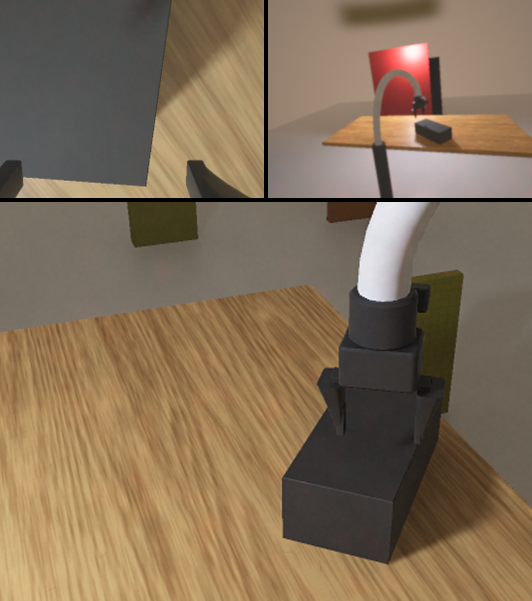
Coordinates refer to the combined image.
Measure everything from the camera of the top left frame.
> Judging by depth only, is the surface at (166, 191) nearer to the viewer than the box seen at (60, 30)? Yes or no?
No
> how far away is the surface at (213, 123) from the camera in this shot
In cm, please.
About 25.3 centimetres.
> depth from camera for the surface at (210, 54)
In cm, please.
It's about 23.5 centimetres away.
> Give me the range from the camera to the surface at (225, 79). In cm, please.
Somewhere near 24.2 centimetres.
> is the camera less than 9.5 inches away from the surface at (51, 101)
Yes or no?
Yes
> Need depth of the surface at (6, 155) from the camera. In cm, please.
Roughly 16.6 centimetres from the viewpoint.
